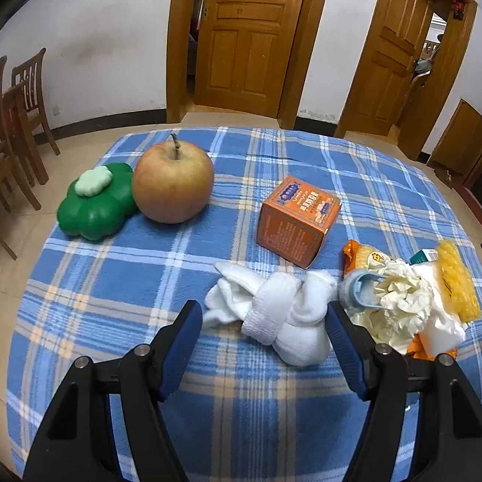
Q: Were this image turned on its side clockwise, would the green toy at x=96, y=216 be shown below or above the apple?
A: Above.
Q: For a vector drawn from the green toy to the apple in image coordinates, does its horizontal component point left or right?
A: Right.
